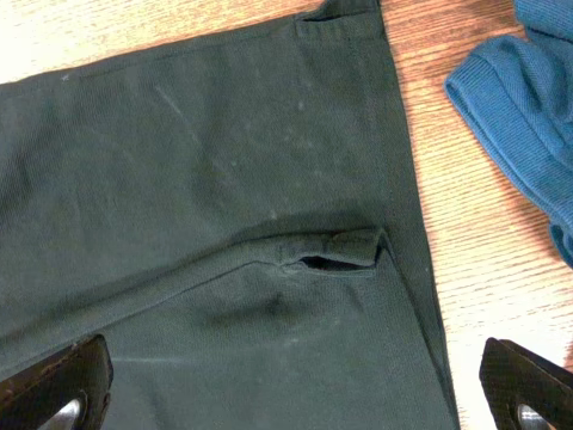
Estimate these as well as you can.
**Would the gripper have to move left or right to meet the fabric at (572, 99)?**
right

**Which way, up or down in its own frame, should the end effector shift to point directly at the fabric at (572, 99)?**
up

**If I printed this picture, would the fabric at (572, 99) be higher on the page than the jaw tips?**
yes

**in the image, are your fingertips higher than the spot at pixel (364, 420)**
yes

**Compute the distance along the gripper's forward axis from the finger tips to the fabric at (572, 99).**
11.3 centimeters

